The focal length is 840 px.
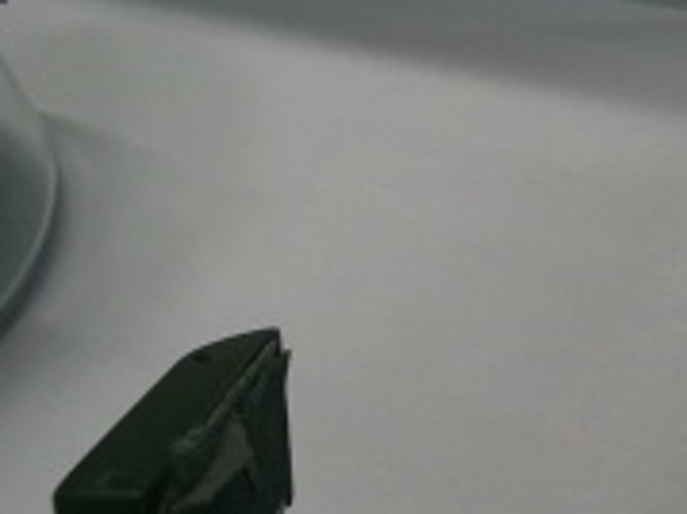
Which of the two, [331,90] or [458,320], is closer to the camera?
[458,320]

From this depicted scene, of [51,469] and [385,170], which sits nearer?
[51,469]

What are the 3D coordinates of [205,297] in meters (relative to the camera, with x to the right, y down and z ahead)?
(-0.034, 0.011, 0.224)

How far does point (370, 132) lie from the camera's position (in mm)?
240

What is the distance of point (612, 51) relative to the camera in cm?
22.8

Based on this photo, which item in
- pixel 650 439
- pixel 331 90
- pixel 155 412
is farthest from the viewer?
pixel 331 90

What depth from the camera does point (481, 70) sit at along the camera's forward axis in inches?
9.47

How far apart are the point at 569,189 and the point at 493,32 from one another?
6.7 cm

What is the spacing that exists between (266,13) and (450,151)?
3.80 inches

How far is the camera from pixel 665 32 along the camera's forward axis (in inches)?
8.92

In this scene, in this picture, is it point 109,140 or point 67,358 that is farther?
point 109,140

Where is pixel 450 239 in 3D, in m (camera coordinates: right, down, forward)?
(0.027, -0.004, 0.208)

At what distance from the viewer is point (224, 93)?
272 millimetres

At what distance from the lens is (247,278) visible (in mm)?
224

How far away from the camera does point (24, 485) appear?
0.683 feet

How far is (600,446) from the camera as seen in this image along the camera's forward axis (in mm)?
163

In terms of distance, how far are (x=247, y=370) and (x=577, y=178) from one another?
0.452ft

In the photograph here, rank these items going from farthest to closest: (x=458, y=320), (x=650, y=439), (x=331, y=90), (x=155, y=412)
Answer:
(x=331, y=90), (x=458, y=320), (x=650, y=439), (x=155, y=412)

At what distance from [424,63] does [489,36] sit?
0.068 feet

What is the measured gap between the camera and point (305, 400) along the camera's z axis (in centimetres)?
19.5

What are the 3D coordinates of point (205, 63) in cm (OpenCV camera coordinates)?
(-4.2, -6.1, 28.4)

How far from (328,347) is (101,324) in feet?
0.216

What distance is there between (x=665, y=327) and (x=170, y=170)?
151 millimetres
